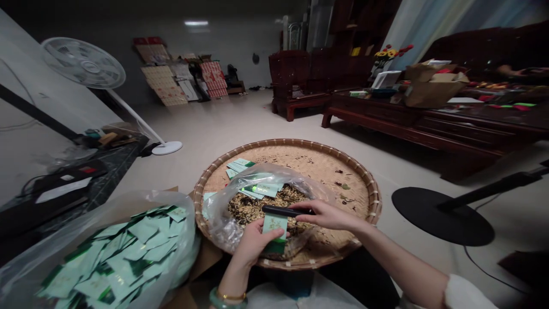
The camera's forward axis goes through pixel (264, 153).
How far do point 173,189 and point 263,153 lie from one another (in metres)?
0.543

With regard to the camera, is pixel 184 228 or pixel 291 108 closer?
pixel 184 228

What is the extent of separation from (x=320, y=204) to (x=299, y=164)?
380 millimetres

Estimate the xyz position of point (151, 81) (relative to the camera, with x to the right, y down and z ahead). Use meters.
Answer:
(-2.934, -2.485, 3.459)

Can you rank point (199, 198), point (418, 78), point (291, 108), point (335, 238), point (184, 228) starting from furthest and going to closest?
point (291, 108) > point (418, 78) > point (199, 198) > point (335, 238) > point (184, 228)

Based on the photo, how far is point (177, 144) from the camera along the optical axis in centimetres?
178.1

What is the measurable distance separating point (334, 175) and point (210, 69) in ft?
17.338

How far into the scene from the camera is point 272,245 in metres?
0.301

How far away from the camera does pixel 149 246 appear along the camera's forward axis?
0.388 m

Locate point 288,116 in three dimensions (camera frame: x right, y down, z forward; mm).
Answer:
(354, -762, 2042)

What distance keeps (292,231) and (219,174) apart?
460 millimetres

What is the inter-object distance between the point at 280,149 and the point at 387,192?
3.051 feet

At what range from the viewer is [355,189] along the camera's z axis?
1.656 feet

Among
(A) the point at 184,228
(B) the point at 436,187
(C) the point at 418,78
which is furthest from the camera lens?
(B) the point at 436,187

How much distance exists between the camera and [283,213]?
32.0cm

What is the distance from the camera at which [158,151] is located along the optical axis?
67.09 inches

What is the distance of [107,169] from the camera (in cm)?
134.8

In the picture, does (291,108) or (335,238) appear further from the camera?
(291,108)

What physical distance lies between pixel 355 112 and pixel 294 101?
32.12 inches

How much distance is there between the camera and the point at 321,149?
2.262 feet

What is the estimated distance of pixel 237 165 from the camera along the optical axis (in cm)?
70.4

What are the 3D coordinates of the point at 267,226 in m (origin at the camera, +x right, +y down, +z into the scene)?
(0.005, 0.227, 0.316)

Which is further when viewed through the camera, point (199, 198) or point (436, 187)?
point (436, 187)
